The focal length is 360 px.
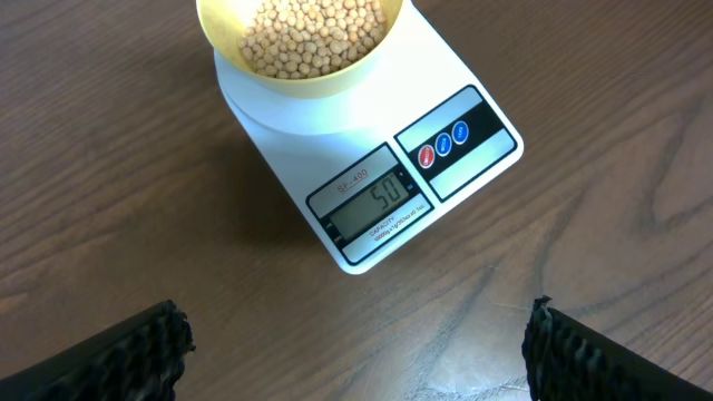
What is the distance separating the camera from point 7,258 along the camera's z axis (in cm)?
26.3

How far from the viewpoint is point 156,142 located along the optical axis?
276 mm

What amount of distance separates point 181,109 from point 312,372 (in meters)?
0.218

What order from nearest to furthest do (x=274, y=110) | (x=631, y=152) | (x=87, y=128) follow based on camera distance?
(x=274, y=110), (x=631, y=152), (x=87, y=128)

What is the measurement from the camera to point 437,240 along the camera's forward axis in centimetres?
25.1

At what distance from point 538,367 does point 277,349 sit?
0.616ft

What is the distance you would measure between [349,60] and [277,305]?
0.168 m

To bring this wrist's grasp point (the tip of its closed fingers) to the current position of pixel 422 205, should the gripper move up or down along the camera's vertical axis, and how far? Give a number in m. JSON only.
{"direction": "up", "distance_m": 0.031}

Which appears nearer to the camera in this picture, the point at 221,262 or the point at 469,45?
the point at 221,262

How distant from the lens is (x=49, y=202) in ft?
0.887

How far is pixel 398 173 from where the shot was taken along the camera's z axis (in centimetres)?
24.2

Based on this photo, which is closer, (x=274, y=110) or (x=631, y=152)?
(x=274, y=110)

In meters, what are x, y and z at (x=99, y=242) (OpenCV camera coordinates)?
(-0.190, 0.030, 0.262)

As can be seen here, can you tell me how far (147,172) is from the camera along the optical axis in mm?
271

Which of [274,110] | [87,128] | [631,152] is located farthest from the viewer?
[87,128]

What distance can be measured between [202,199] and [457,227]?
185 mm

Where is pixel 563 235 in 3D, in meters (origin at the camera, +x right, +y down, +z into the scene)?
(0.140, 0.024, 0.247)

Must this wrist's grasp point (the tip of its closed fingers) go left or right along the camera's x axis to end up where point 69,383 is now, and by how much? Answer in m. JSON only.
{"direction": "left", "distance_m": 0.047}

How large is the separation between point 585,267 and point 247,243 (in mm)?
233

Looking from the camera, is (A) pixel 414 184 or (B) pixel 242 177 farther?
(B) pixel 242 177

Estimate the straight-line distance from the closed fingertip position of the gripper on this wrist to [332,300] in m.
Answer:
0.156

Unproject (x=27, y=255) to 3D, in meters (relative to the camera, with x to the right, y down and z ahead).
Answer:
(-0.244, 0.040, 0.263)

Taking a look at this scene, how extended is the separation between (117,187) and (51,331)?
0.109 meters

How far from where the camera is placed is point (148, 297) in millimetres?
252

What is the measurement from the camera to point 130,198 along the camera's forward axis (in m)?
0.268

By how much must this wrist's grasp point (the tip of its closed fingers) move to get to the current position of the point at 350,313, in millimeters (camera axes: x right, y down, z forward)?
(-5, 42, 149)

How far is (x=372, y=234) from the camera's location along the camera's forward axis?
9.33 inches
